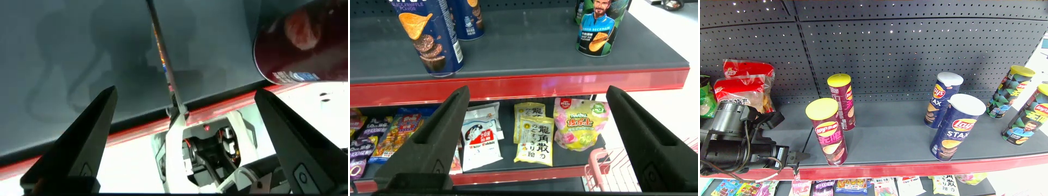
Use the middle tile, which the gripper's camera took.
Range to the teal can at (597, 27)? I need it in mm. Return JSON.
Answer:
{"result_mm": 300}
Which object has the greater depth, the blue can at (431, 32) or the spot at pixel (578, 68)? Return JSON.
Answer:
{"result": "spot at pixel (578, 68)"}
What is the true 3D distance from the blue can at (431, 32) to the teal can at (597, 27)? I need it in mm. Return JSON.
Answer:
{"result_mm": 257}
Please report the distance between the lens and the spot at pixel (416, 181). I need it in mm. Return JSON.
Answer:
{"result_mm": 60}
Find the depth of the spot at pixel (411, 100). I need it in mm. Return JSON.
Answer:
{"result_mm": 304}
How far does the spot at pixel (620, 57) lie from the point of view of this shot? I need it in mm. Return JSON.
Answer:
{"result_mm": 336}
